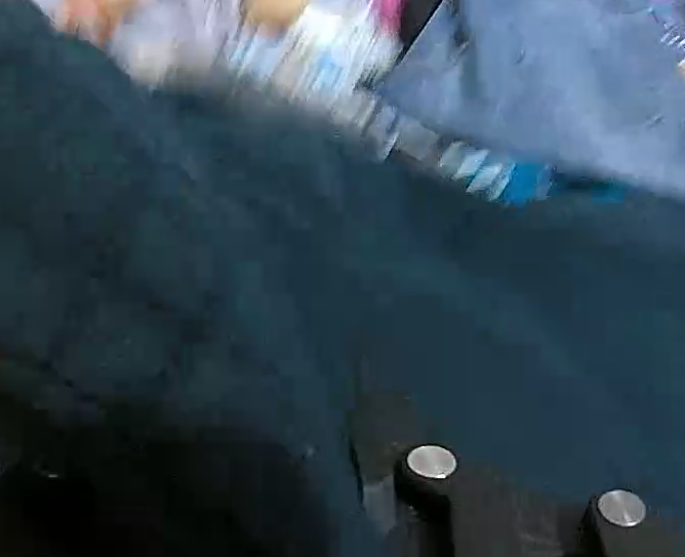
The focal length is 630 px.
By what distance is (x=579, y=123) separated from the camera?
1.158 feet

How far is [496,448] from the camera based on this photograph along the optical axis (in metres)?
0.170

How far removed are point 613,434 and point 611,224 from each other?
8.8cm

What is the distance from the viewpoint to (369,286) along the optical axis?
189mm

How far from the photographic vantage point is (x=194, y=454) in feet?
0.240

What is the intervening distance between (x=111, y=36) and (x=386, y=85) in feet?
0.613

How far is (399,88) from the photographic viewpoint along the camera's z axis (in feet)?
1.071

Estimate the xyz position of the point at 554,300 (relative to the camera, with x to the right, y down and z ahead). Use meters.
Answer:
(0.073, 0.009, 0.209)

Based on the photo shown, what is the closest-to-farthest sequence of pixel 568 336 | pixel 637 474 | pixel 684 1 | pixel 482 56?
pixel 637 474, pixel 568 336, pixel 482 56, pixel 684 1

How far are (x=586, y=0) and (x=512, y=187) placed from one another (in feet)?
0.819

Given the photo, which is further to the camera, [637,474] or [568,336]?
[568,336]

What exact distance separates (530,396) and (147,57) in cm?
28.9

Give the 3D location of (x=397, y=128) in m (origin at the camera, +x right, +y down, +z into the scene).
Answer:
(0.029, -0.076, 0.317)

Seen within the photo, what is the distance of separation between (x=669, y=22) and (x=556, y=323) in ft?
1.881

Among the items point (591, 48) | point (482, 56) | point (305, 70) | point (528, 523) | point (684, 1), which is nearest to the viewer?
point (528, 523)

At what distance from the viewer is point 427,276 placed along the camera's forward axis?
0.197 meters

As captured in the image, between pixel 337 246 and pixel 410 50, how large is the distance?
0.206 meters

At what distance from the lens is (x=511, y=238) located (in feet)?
0.715

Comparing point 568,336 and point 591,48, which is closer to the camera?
point 568,336

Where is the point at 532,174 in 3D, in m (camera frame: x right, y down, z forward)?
(0.103, -0.053, 0.327)

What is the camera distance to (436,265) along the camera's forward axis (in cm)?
20.1

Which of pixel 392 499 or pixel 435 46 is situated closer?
pixel 392 499

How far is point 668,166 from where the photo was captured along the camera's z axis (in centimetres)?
34.8
